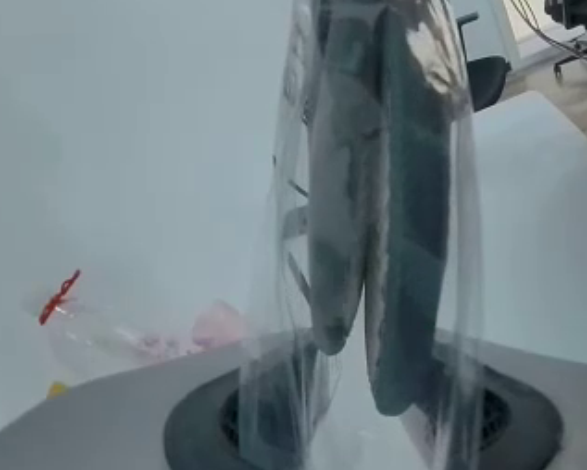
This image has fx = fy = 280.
Query: What distance separates point <541, 156> from the camera?
1) 13.0 cm
2) 28.3 cm
Result: 2
Query: How far off is point <236, 328> from whoever took this picture?
1) 28.0 cm
2) 42.6 cm
Result: 2
Query: How far away from the viewer does point <532, 156> sit?
1) 12.4 cm
2) 29.5 cm
3) 8.1 cm
4) 19.1 cm
Result: 2
Query: Given 18 cm, is point <134, 317> nearer the camera than that?
1) No
2) Yes
Result: 1
